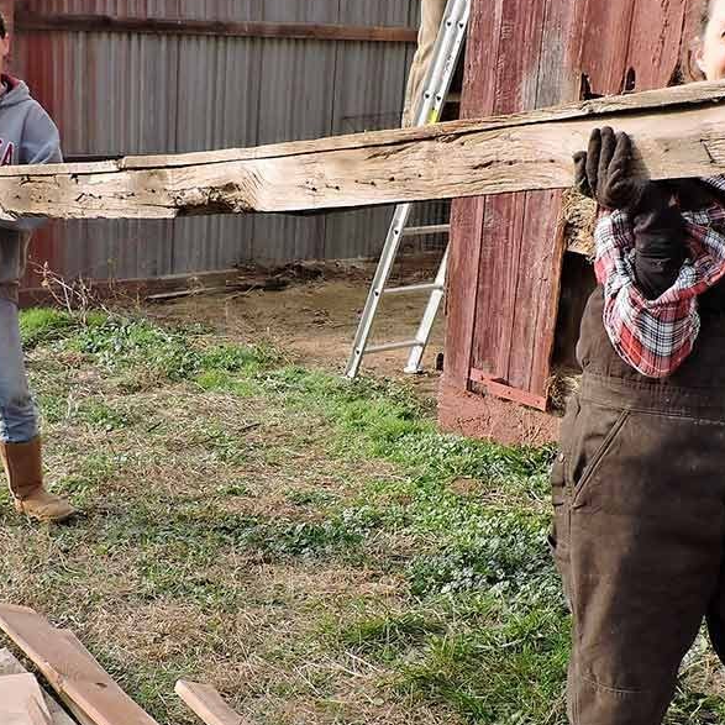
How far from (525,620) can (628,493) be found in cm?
201

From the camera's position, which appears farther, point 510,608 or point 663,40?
point 663,40

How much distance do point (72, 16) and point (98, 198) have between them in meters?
6.28

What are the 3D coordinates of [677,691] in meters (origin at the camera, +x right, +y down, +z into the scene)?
(1.04, 1.08, 4.11)

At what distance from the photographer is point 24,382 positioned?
17.7 ft

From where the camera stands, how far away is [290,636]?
4.47 meters

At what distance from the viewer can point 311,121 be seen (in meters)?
11.8

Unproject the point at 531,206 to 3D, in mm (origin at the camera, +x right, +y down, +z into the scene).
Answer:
(854, -781, 6415)

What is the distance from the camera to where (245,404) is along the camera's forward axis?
7390 mm

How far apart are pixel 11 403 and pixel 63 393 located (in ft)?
7.06

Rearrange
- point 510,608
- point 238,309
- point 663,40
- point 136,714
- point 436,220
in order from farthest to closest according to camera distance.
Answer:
point 436,220, point 238,309, point 663,40, point 510,608, point 136,714

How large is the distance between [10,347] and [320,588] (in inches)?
64.9

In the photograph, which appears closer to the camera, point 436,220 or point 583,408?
point 583,408

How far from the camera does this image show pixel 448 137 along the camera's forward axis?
2741 millimetres

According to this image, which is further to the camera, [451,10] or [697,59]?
[451,10]

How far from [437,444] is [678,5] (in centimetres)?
244

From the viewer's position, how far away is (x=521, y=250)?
6.48m

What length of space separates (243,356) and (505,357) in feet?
7.84

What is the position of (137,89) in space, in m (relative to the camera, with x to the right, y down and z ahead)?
(-1.81, -2.19, 10.32)

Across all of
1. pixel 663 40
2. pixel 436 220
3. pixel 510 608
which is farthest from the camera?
pixel 436 220

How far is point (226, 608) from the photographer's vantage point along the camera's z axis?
469 centimetres

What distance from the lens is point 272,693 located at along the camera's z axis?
4055mm

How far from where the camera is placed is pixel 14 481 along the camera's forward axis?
5484 millimetres
